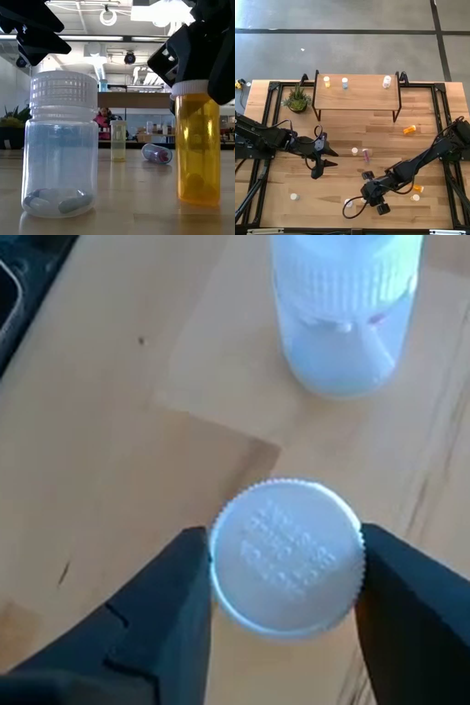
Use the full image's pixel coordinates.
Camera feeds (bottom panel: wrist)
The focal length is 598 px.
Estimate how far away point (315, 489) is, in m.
0.101
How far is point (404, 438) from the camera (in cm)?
16.6
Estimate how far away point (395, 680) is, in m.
0.083
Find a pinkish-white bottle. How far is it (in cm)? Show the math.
Position in the image: (348, 269)
Edges: (270, 271), (417, 271)
Span in the image = 417 − 270 = 147 px
True span ≈ 3.2 cm
Depth = focal length × true span / span in the image = 598 × 3.2 / 147 = 13.0 cm
